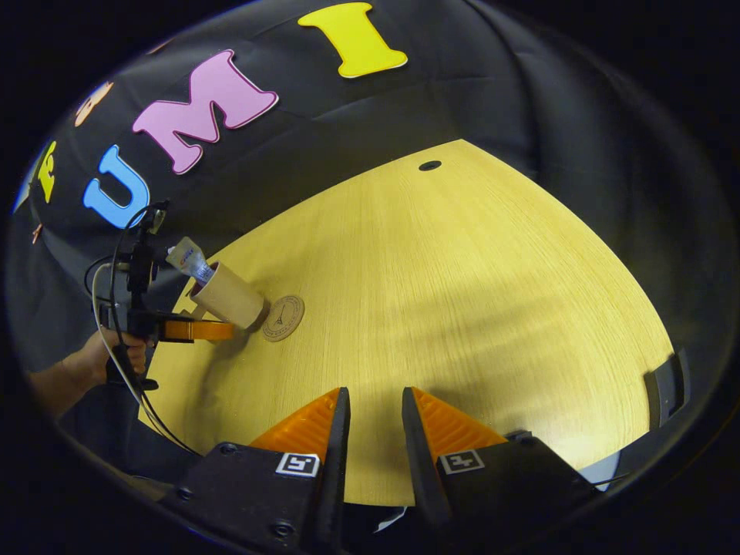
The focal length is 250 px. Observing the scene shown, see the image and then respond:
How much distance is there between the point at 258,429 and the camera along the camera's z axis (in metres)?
0.24

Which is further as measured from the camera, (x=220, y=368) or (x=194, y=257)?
(x=220, y=368)

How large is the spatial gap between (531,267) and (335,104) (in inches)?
21.92

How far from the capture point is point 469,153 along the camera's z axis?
48.2 centimetres

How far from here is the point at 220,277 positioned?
0.32m

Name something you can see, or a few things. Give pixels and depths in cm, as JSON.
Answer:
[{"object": "coaster", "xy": [282, 318], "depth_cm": 37.0}]

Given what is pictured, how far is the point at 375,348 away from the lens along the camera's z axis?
0.27 meters

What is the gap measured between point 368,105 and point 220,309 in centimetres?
58.0

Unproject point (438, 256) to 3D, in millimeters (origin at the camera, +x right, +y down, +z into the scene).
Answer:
(90, -32, 317)

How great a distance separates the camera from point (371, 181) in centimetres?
58.2

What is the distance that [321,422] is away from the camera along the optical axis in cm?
10.3

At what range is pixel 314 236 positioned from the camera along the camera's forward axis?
514mm

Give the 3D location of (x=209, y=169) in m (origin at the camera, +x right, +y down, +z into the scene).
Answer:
(-0.440, -0.343, 0.516)

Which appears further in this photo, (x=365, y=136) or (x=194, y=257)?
(x=365, y=136)

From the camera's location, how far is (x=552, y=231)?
254 mm

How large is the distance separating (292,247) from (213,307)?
0.26 meters

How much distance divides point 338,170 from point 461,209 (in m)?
0.40
